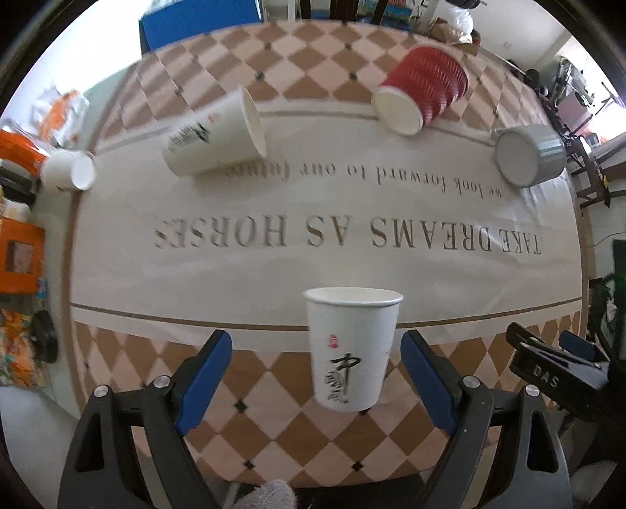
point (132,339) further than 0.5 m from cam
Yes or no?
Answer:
No
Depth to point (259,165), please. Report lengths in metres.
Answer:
Its depth is about 0.219 m.
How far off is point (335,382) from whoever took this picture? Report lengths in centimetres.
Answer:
Roughly 15.1 cm.
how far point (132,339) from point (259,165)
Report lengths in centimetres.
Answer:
About 23.3 cm apart.
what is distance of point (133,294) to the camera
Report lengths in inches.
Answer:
I'd say 8.0 in.
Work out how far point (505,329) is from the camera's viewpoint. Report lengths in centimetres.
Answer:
Its depth is about 21.1 cm.
